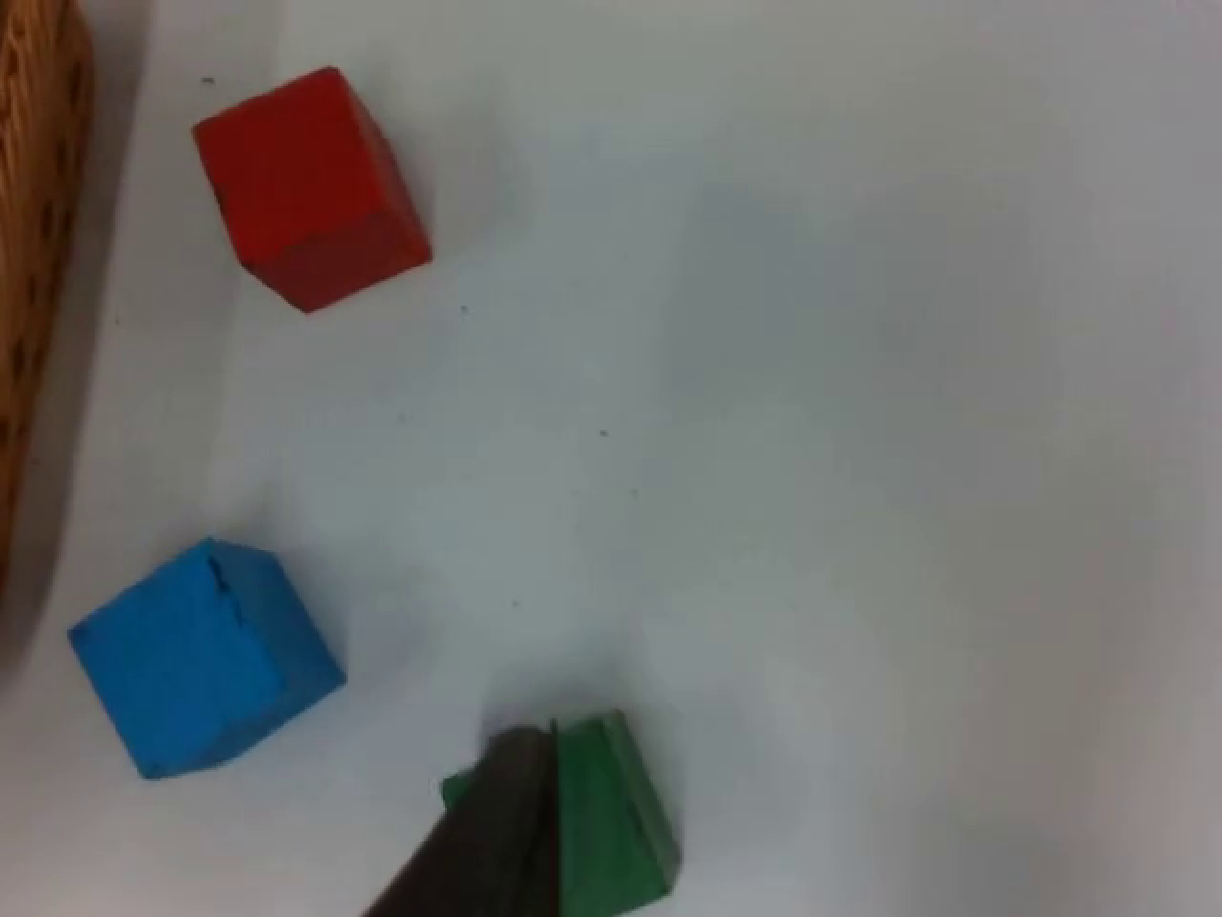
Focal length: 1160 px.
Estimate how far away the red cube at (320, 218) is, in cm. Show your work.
Actual size ~ 6.6 cm
Opposite edges: (265, 93), (353, 293)
Size in pixels = sqrt((353 - 265)**2 + (293 - 93)**2) = 219 px
Depth = focal length * actual size / size in pixels = 1160 * 6.6 / 219 = 35.0 cm
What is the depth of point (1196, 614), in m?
0.339
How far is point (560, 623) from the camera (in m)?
0.364
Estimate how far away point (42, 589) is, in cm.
39.1
